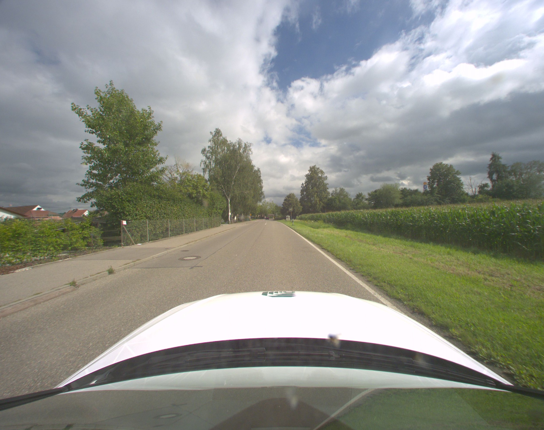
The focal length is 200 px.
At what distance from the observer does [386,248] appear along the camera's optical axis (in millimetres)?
8857

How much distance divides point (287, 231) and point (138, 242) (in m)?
11.7

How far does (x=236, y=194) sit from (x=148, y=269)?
1253 inches

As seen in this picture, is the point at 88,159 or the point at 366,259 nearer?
the point at 366,259

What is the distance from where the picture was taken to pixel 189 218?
704 inches

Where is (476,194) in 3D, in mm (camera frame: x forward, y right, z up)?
(77445, 76342, 7148)

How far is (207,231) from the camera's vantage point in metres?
19.7

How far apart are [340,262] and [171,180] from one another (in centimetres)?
1863

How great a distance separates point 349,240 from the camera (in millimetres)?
10734

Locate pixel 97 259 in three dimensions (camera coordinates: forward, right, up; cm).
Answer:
(692, -607, -153)

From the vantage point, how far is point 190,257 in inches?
294

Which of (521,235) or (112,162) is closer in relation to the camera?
(521,235)

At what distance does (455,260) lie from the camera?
618 cm

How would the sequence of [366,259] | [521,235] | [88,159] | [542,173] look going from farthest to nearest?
[542,173] > [88,159] > [521,235] > [366,259]

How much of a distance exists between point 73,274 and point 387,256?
8.93 metres

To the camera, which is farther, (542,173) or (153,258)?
(542,173)

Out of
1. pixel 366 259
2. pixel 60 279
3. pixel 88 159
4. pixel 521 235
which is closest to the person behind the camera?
pixel 60 279

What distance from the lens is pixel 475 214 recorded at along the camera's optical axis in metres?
8.82

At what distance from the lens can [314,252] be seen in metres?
8.12

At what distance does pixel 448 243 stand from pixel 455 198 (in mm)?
88683

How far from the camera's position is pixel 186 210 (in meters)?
17.1

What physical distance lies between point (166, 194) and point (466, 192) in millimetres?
100664

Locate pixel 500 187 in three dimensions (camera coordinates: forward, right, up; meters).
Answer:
(74.99, 82.59, 9.44)
